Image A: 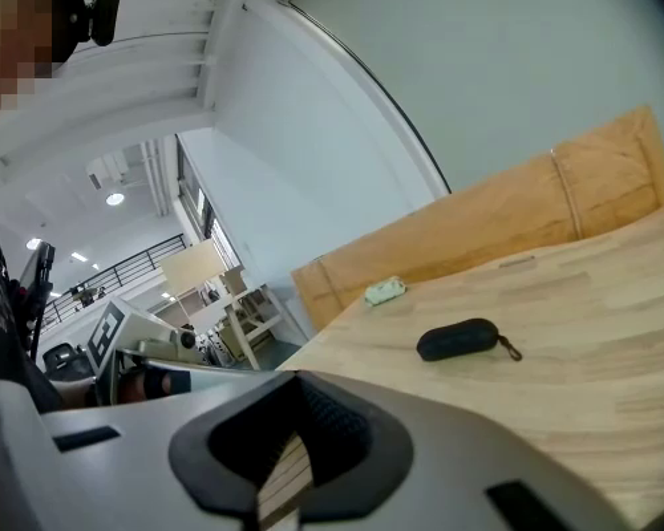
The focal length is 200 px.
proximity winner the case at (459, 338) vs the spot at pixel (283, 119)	The case at (459, 338).
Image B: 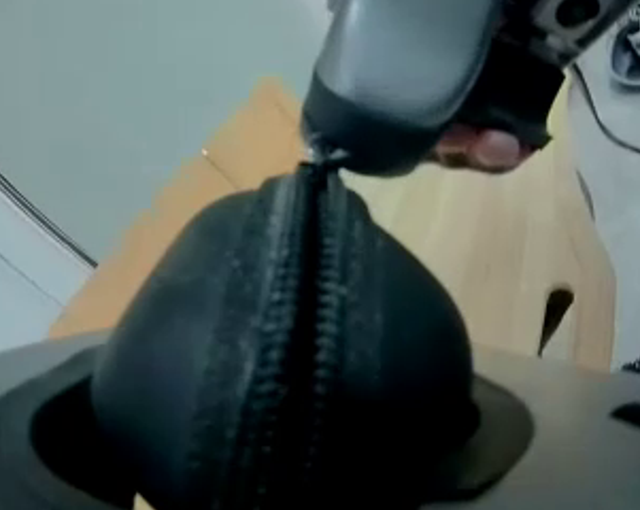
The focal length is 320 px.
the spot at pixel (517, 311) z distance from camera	36.8 cm.
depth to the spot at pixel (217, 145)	80.6 cm.
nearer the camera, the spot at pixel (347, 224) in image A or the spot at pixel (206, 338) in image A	The spot at pixel (347, 224) in image A.
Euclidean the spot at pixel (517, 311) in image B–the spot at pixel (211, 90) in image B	107.6 cm.
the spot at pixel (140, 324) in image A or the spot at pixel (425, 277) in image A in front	The spot at pixel (140, 324) in image A.
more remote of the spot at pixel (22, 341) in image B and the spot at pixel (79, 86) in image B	The spot at pixel (79, 86) in image B.
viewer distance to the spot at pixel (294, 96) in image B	97.5 cm.
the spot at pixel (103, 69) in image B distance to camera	71.3 cm.
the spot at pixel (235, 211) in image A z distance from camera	195.4 cm.
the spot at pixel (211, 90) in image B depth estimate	97.9 cm.
